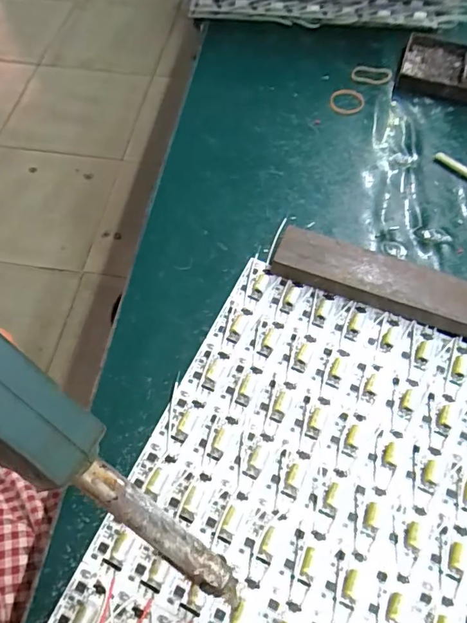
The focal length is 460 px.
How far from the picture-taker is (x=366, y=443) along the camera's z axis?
264 mm

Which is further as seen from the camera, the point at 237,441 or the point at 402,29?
the point at 402,29

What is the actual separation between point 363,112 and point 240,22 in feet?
0.545

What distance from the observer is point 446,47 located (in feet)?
1.380

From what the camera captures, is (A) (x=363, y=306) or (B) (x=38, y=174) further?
(B) (x=38, y=174)

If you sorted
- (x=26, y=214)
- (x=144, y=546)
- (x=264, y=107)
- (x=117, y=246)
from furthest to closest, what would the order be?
(x=26, y=214) → (x=117, y=246) → (x=264, y=107) → (x=144, y=546)

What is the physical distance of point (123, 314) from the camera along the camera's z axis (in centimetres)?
30.4

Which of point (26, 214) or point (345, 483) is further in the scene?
point (26, 214)

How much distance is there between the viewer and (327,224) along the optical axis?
1.112 ft

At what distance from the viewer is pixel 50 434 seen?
15.6cm

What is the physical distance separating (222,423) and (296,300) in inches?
3.73

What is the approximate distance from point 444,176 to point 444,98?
0.087 m

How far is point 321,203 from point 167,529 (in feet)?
0.833

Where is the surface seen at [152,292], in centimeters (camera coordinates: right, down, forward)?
(-5.5, -1.3, 31.3)

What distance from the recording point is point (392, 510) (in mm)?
247

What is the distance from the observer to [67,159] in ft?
4.440

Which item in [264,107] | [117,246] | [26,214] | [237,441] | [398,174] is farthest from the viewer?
[26,214]

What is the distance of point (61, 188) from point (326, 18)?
104.8 centimetres

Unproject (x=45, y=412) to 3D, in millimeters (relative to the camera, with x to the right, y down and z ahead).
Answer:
(-64, 35, 157)

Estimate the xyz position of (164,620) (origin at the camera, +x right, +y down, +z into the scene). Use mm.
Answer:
(-34, 150, 224)

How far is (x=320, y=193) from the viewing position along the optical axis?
351 millimetres

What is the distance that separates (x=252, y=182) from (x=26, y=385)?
0.250 metres

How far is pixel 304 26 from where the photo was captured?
44.5cm
